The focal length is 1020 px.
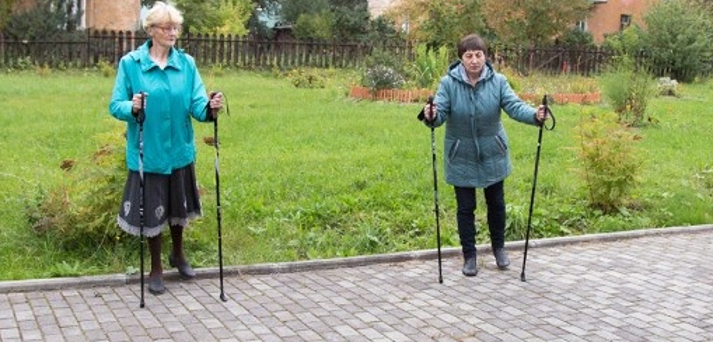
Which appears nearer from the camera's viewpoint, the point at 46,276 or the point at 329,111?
the point at 46,276

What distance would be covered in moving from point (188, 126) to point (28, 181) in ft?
10.5

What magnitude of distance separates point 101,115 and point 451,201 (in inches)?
311

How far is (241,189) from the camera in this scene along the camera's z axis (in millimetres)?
9805

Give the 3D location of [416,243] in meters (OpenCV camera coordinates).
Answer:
(0.50, 0.60, 8.54)

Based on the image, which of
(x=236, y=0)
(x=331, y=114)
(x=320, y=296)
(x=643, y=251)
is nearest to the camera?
(x=320, y=296)

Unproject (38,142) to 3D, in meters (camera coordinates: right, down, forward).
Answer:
(-3.97, -0.36, 12.70)

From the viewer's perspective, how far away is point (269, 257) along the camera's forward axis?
794 cm

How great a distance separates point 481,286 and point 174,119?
2458 millimetres

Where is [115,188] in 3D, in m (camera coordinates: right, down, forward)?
(-1.76, 0.13, 7.44)

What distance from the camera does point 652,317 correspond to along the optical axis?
6559 millimetres

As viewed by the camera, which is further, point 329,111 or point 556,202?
point 329,111

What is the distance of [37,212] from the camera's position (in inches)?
312

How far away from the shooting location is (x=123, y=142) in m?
7.53

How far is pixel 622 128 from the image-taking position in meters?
9.95

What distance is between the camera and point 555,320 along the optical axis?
645cm

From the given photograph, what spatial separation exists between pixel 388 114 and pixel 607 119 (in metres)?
6.80

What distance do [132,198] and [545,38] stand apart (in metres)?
28.9

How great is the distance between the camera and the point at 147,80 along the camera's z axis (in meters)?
6.77

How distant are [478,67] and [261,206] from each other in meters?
2.68

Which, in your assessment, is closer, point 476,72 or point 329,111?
point 476,72

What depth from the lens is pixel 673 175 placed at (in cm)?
1191

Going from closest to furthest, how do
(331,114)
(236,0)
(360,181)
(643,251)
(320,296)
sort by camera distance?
1. (320,296)
2. (643,251)
3. (360,181)
4. (331,114)
5. (236,0)
